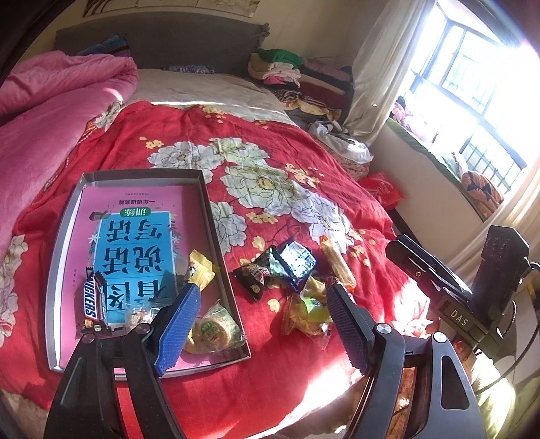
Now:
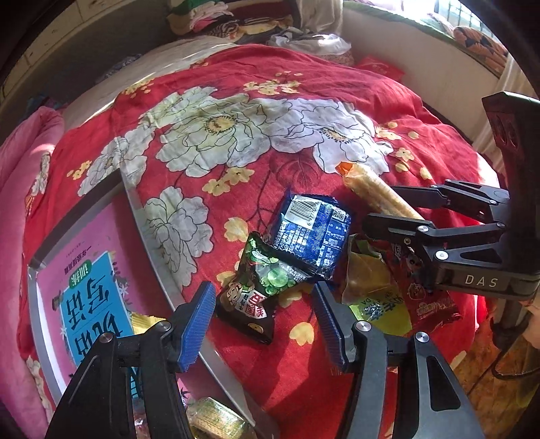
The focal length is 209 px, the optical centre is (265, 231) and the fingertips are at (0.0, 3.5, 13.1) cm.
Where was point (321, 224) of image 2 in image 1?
[302, 258]
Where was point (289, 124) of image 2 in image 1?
[304, 206]
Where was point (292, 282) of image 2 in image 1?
[282, 275]
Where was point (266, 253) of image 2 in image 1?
[275, 257]
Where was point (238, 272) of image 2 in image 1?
[255, 260]
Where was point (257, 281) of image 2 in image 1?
[268, 265]
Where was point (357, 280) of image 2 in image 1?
[309, 289]
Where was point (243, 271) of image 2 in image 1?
[259, 260]
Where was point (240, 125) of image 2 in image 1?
[276, 191]
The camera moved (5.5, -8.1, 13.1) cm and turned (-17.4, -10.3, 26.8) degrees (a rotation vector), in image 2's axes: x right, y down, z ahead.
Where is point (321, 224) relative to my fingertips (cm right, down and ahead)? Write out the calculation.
Match in image 1: (302, 258)
Lens distortion: small
With the camera's turn undone = (302, 258) rotated by (17.4, 10.3, -26.8) degrees = (336, 165)
Shift in y = 165 - 224 = -59 px
Pixels from centre = 165 - 231 = -66 px
Depth = (focal length · move down - pixels from centre · move ahead) / shift = (209 · (-8.1) - (-66) · 13.1) / (-59) = (-1692.9 - (-864.6)) / (-59) = -828.3 / (-59) = 14.0 cm
Right of the camera = (x - centre x) · depth / focal length = (321 - 265) · 14.0 / 209 = 3.8 cm
Down from the camera = (y - centre y) · depth / focal length = (224 - 231) · 14.0 / 209 = -0.5 cm
From the fingertips = (right, down, depth) - fingertips = (3.8, -0.5, 14.0) - (0.0, 3.5, 13.1) = (3.8, -4.0, 0.9) cm
Would closing now pinch that exact spot? no
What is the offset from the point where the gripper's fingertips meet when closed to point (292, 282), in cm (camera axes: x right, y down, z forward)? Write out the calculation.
Match in image 1: (282, 275)
Lens distortion: small
With the camera's turn undone = (282, 275) rotated by (17.4, 10.3, -26.8) degrees = (323, 192)
Shift in y = 192 - 282 = -90 px
Pixels from centre = 192 - 231 = -39 px
Depth = (focal length · move down - pixels from centre · move ahead) / shift = (209 · (-8.1) - (-39) · 13.1) / (-90) = (-1692.9 - (-510.9)) / (-90) = -1182 / (-90) = 13.1 cm
Right of the camera = (x - centre x) · depth / focal length = (292 - 265) · 13.1 / 209 = 1.7 cm
Down from the camera = (y - centre y) · depth / focal length = (282 - 231) · 13.1 / 209 = 3.2 cm
From the fingertips = (right, down, depth) - fingertips = (1.7, 3.2, 13.1) - (0.0, 3.5, 13.1) = (1.7, -0.3, 0.0) cm
Would closing now pinch that exact spot? yes
